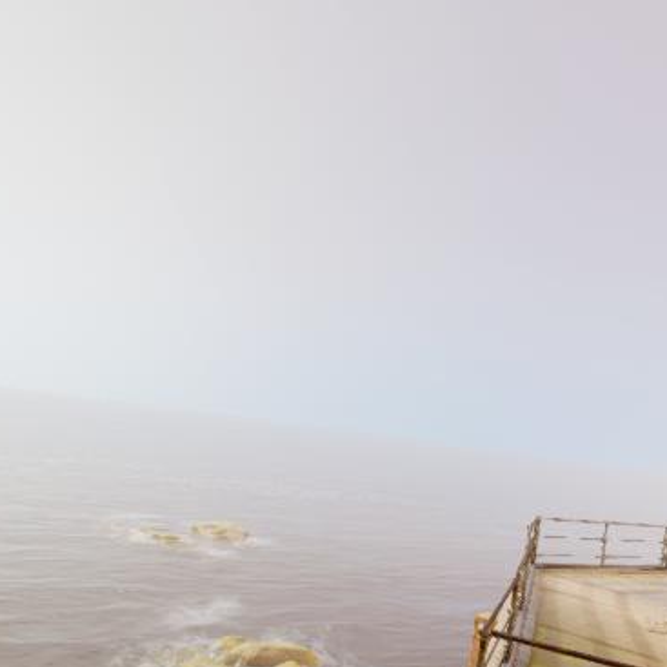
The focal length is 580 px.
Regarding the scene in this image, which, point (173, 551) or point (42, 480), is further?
point (42, 480)

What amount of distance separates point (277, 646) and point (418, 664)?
26.0 feet

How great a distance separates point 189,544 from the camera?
4269cm

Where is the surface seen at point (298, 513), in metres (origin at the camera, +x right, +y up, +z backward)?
(-4.08, -22.01, -67.95)

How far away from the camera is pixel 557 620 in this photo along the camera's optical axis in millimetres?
7561

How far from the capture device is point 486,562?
52.2 m

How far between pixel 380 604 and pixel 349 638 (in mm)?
7131

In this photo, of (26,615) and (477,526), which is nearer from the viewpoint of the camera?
(26,615)

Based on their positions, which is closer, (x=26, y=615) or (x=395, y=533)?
(x=26, y=615)

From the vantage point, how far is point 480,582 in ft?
145

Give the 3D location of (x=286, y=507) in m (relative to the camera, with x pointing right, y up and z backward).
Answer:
(-5.85, -22.28, -71.03)

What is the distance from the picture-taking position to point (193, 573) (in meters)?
37.8

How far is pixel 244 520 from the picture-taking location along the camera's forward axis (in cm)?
5914

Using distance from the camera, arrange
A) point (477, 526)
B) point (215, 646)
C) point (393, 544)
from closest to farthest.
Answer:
point (215, 646), point (393, 544), point (477, 526)

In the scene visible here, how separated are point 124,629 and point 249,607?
754cm

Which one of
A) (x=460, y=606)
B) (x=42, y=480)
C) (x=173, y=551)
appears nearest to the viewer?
(x=460, y=606)

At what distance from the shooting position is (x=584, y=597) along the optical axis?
29.7 ft

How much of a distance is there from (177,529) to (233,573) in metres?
14.2

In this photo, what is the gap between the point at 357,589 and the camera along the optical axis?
38227 millimetres

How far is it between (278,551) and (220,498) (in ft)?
88.6

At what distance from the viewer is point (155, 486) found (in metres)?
76.4

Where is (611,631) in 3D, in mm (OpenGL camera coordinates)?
(3841, -4114, -7333)

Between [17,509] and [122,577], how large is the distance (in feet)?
72.8
